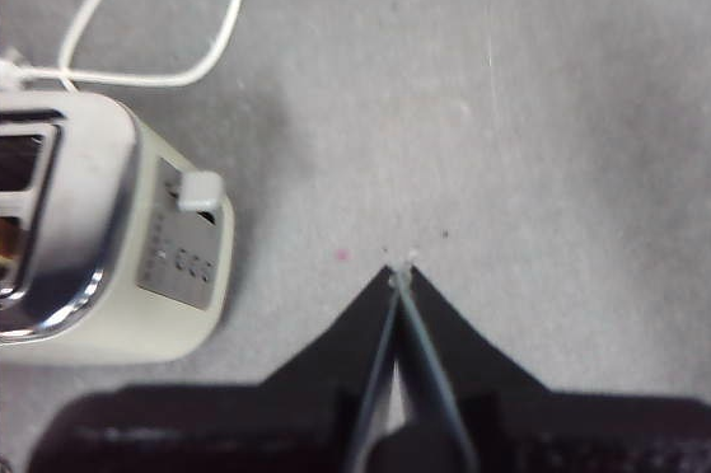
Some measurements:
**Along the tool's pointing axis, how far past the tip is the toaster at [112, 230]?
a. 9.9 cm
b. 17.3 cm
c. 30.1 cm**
b.

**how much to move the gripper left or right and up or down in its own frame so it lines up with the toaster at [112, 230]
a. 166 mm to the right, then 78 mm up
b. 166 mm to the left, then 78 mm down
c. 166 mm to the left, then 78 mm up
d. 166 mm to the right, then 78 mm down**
b.

